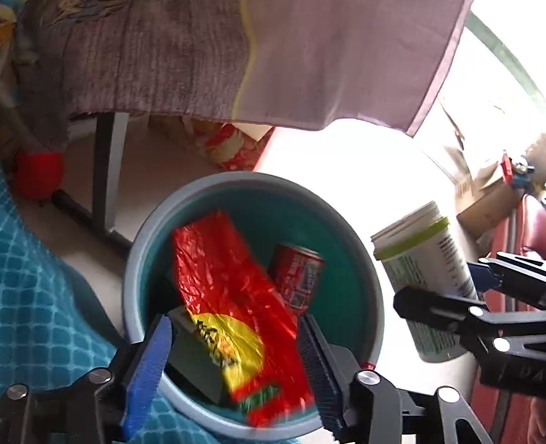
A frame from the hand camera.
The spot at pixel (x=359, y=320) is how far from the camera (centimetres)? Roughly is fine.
27

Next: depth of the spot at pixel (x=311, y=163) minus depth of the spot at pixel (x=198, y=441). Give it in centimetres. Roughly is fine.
89

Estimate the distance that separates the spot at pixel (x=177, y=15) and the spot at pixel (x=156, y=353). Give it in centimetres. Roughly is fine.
39

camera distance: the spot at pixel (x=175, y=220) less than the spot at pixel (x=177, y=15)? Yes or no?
Yes.

